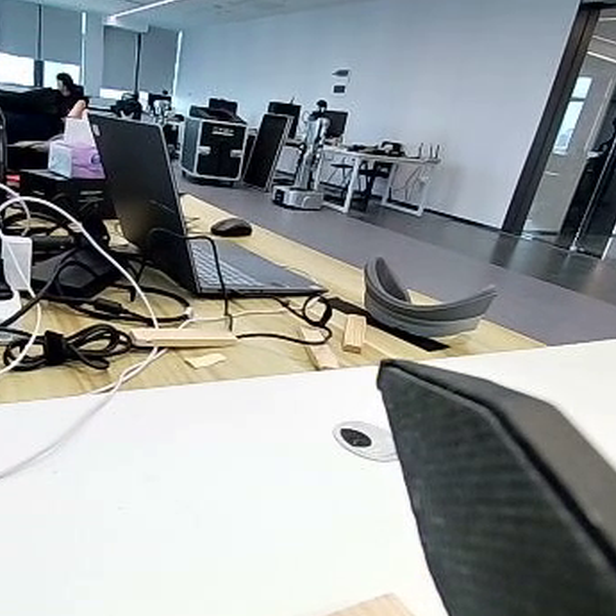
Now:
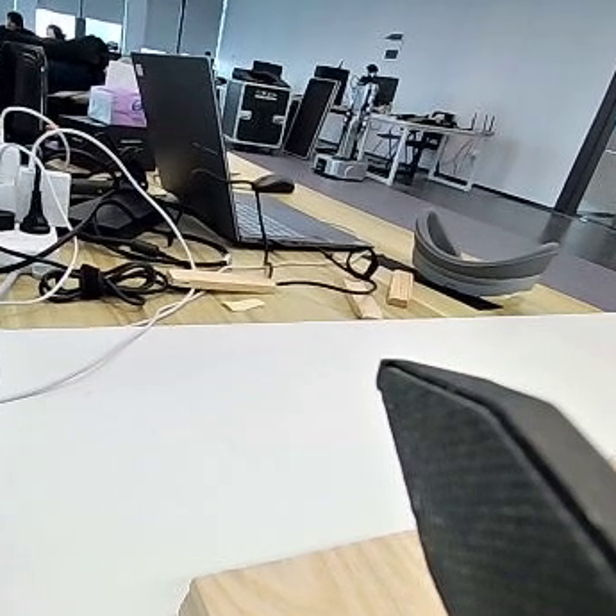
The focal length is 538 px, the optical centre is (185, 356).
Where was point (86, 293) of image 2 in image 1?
[51, 359]
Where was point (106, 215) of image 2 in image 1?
[68, 275]
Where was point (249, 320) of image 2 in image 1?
[211, 378]
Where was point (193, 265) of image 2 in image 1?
[155, 321]
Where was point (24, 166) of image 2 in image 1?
out of view
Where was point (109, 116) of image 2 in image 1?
[69, 170]
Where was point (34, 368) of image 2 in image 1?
[0, 447]
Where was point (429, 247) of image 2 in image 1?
[379, 292]
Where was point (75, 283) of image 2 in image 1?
[40, 349]
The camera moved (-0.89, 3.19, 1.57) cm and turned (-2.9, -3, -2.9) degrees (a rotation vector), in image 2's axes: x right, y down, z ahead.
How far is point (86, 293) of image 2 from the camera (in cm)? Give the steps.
In image 1: (51, 359)
Lens distortion: small
Without the rotation = (51, 359) rotated by (2.9, 3, 2.9) degrees = (81, 326)
Disparity in y = 326 - 293 = 33 px
Pixels from centre = 326 - 356 = -30 px
Depth = (focal length * move down - pixels from centre * move ahead) / disparity = (538 * 3.19 - (-30) * 1.57) / 33 = (1716.22 - (-47.1)) / 33 = 1763.32 / 33 = 53.4 cm
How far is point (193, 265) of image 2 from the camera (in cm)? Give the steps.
In image 1: (155, 321)
Lens distortion: small
Without the rotation = (155, 321) rotated by (2.9, 3, 2.9) degrees = (186, 293)
Disparity in y = 293 - 265 = 28 px
Pixels from centre = 293 - 356 = -63 px
Depth = (focal length * move down - pixels from centre * move ahead) / disparity = (538 * 3.19 - (-63) * 1.57) / 28 = (1716.22 - (-98.91)) / 28 = 1815.13 / 28 = 64.8 cm
